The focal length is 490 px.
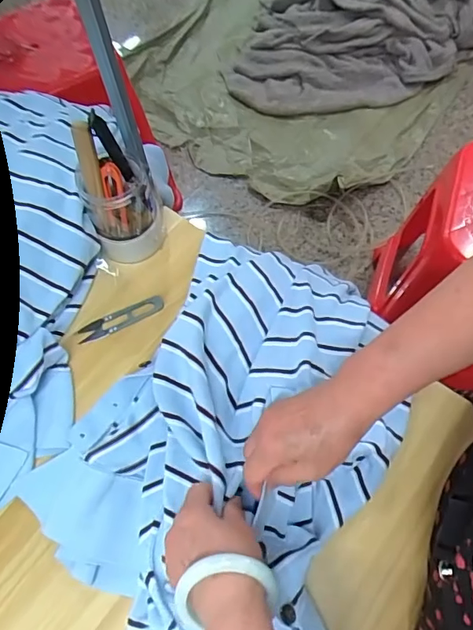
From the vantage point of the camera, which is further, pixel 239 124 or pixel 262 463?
pixel 239 124

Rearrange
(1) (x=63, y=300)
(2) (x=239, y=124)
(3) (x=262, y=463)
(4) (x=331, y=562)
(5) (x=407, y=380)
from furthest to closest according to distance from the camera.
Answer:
(2) (x=239, y=124) → (1) (x=63, y=300) → (4) (x=331, y=562) → (3) (x=262, y=463) → (5) (x=407, y=380)

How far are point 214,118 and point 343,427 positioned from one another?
1.47 metres

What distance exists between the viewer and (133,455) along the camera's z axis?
1.549ft

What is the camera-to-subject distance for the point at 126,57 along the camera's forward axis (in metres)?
1.69

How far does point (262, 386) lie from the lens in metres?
0.48

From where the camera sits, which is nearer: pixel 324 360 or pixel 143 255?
pixel 324 360

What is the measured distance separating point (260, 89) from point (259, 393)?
1.49 m

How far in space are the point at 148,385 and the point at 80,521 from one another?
140mm

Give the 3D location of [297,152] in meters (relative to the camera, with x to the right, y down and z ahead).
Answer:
(0.194, -0.520, 1.574)

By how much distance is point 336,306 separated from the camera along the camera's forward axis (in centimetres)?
53.4

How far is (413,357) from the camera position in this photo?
340 millimetres

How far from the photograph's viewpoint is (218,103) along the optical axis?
1649mm

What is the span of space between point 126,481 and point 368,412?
247mm

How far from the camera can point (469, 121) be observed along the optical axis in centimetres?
165.6

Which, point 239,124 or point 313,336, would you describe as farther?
point 239,124

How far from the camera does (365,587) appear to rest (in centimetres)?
45.0

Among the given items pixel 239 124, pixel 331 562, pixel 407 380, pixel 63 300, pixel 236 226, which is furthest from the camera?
pixel 239 124

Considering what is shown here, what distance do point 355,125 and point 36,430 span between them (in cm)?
146.6

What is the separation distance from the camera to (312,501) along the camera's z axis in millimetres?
460

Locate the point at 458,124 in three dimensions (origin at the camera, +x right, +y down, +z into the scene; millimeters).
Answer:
(745, -639, 1656)

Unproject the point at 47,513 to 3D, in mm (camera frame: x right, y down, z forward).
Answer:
(-177, 186, 463)

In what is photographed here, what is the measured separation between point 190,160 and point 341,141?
1.594 feet
